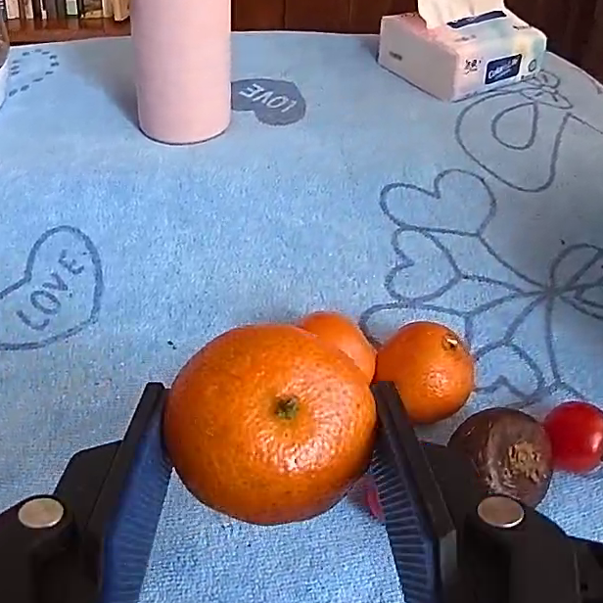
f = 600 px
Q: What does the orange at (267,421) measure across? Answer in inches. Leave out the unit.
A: 1.5
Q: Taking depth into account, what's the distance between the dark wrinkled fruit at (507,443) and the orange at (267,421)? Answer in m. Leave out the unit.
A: 0.130
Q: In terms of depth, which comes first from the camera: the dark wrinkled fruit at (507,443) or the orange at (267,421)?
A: orange
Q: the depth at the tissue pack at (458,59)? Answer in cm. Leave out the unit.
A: 43.4
